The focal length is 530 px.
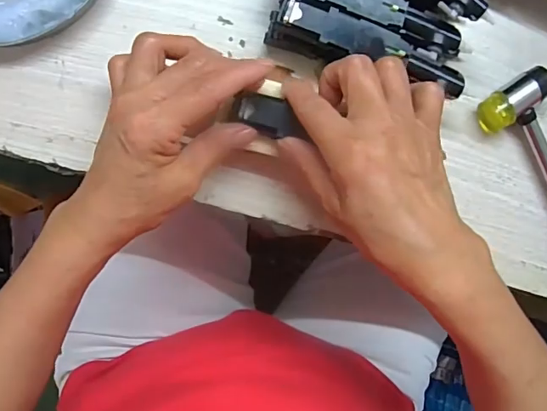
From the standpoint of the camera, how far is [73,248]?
0.262 m

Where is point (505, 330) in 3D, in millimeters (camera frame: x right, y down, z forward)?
(129, 66, 262)

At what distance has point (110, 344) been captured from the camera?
1.405 ft

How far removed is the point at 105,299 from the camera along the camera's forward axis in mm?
436

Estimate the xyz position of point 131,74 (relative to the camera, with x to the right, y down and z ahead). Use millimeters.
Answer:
(-76, -72, 271)

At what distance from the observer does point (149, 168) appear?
250mm

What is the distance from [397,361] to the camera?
47.7 cm

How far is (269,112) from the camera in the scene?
0.297 meters

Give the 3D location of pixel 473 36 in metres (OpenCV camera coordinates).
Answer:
(0.144, -0.118, 0.339)

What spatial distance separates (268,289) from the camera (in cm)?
53.4

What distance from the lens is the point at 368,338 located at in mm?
475

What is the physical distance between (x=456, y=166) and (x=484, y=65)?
0.076 metres

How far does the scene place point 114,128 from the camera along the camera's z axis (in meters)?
0.253
